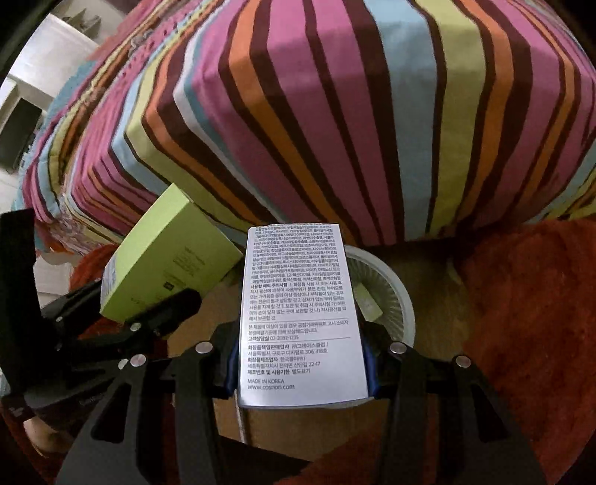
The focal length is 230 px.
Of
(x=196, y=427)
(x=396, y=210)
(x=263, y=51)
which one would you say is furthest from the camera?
(x=396, y=210)

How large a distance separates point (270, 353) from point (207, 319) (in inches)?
26.24

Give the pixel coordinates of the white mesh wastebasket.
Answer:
[395,294]

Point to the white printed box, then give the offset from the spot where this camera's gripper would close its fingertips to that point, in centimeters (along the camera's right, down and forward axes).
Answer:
[298, 309], offset (-0.2, -1.0, -3.6)

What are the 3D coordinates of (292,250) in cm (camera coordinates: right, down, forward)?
(-0.4, 0.2, 11.2)

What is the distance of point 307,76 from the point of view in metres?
0.107

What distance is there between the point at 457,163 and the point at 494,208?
0.107m

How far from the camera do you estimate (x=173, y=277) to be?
0.119 metres

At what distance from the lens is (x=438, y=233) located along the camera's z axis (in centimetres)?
27.9

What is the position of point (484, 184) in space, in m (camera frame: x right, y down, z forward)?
(0.178, -0.061, 0.162)

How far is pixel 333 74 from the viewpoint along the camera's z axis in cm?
10.4

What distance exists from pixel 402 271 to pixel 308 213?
34.2cm

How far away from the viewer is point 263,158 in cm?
17.5

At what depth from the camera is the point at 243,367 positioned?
7.7cm

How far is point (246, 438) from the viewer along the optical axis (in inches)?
20.79

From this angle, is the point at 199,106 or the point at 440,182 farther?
the point at 440,182

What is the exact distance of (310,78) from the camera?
0.355 feet

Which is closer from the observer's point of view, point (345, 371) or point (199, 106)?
point (345, 371)

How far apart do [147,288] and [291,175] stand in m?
0.144
